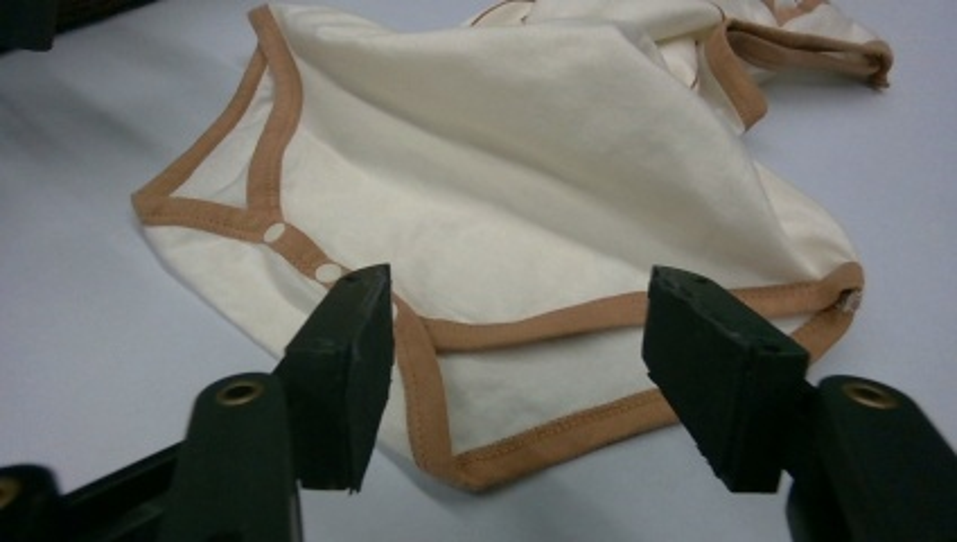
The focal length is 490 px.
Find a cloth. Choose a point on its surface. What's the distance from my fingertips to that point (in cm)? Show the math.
Where the fingertips would meet: pixel (516, 308), depth ≈ 11.2 cm
Cloth: pixel (506, 154), depth ≈ 19.8 cm
Forward = object depth - fingertip depth = 19.8 - 11.2 = 8.6 cm
Right of the fingertips ≈ 0.3 cm
Down from the fingertips ≈ -5.6 cm
Straight-line distance = √(forward² + right² + down²) = √(8.6² + 0.3² + (-5.6)²) = 10.3 cm
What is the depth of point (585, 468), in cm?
13.6
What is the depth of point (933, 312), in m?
0.17
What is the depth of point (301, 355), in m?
0.07
